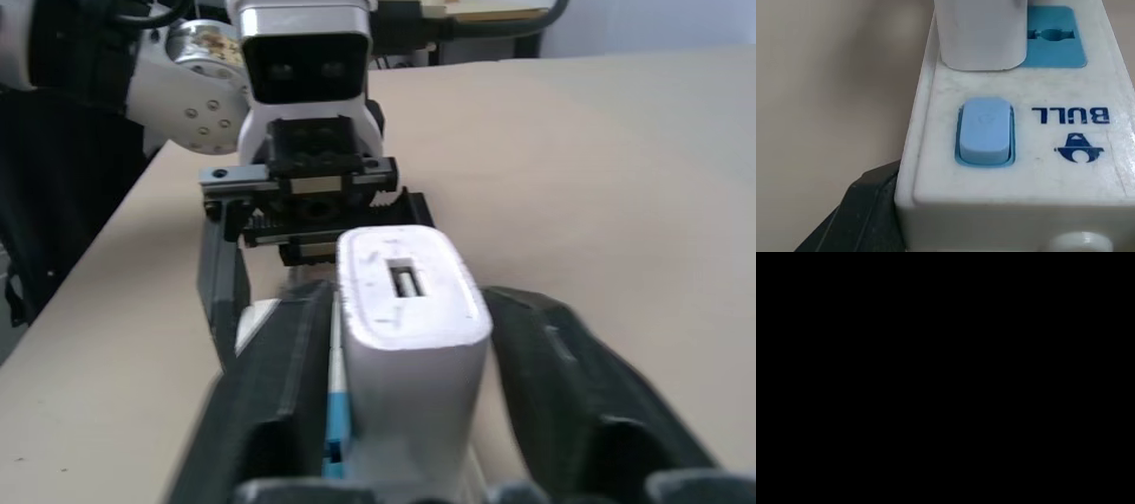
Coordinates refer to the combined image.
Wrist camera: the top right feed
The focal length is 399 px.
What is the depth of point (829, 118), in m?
0.138
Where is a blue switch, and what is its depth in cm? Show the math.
Position in the image: (986, 132)
Opposite edges: (957, 132), (1013, 132)
Apparent size = 1013 - 957 = 56 px
Physical size ≈ 1.3 cm
Depth = focal length × physical size / apparent size = 399 × 1.3 / 56 = 9.3 cm
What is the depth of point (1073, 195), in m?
0.080
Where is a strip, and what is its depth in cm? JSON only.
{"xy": [1035, 151], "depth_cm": 8.8}
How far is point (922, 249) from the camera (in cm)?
9.1
